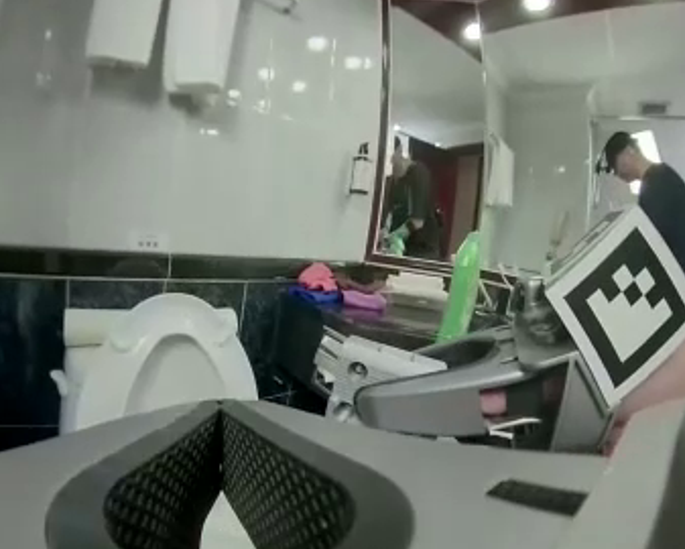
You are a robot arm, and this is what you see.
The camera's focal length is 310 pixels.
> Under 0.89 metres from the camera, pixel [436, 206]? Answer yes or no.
no
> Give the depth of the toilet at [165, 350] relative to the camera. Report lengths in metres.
0.490 metres
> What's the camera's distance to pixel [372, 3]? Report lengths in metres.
0.983 metres
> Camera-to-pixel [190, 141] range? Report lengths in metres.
0.614 metres
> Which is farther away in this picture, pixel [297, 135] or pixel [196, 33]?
pixel [297, 135]
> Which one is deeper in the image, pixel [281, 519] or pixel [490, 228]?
pixel [490, 228]
